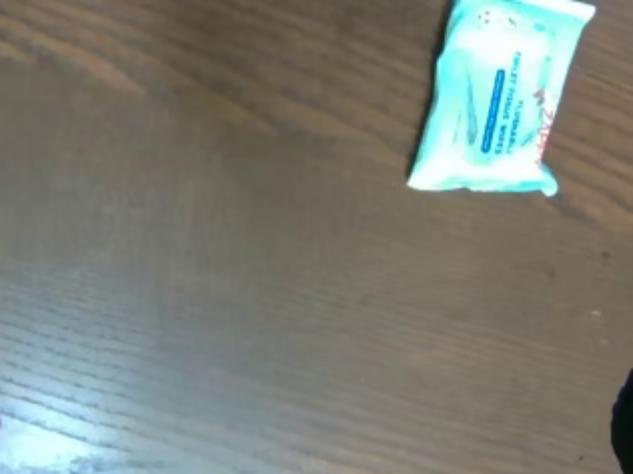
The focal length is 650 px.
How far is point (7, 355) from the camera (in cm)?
32.5
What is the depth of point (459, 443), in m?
0.374
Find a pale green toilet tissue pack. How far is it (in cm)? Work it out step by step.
Position in the image: (517, 27)
Endpoints: (436, 79), (558, 102)
Span in the image = sqrt((558 - 436)^2 + (102 - 79)^2) = 124 px
Real span: about 7.0 cm
Depth = focal length * real span / span in the image = 650 * 7.0 / 124 = 36.7 cm
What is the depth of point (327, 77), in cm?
37.4
